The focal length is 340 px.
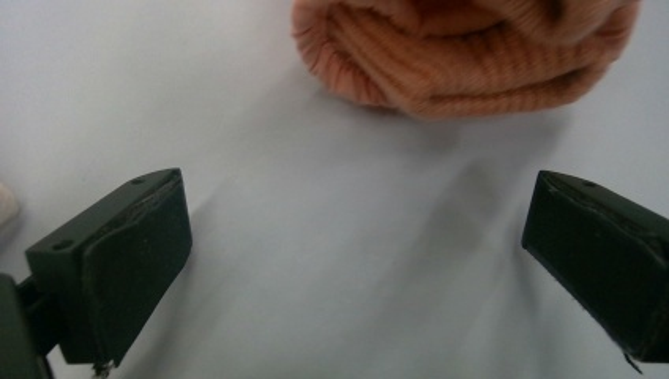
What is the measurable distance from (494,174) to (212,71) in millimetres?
106

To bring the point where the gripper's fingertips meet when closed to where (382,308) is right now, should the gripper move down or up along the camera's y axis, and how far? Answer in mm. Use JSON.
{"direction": "down", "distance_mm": 32}

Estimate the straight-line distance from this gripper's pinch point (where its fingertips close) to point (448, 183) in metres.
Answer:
0.029

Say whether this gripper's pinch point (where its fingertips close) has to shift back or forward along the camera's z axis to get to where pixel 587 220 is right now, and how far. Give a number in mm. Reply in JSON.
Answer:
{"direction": "back", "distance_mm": 42}

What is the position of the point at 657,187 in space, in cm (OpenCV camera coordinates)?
(11.6, -0.1, 12.2)

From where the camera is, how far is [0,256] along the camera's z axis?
3.68 inches

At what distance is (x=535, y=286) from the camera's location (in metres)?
0.104

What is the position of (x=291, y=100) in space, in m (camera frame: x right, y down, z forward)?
(-0.016, -0.032, 0.122)

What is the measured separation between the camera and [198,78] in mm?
122

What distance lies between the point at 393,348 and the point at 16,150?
12.8 cm

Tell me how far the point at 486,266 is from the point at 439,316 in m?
0.022

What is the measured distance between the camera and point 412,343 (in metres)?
0.095

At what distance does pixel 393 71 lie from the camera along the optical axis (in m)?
0.100

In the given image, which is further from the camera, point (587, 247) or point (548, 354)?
point (548, 354)

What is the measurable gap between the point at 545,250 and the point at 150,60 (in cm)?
13.8

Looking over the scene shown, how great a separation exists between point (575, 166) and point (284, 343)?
11.5 cm

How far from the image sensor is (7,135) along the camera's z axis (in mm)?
107

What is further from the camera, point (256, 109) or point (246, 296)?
point (256, 109)

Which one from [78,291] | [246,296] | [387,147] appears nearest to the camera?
[78,291]

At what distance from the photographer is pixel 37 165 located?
10.4cm

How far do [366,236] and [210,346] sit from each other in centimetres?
5.3

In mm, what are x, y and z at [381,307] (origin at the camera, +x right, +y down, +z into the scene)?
(13, 33, 98)

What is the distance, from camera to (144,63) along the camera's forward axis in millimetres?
122

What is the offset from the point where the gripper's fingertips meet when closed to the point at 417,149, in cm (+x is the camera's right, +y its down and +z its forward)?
(1.9, -1.6, 0.7)

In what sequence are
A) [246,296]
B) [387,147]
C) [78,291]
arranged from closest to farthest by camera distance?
[78,291], [246,296], [387,147]

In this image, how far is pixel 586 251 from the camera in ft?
0.232
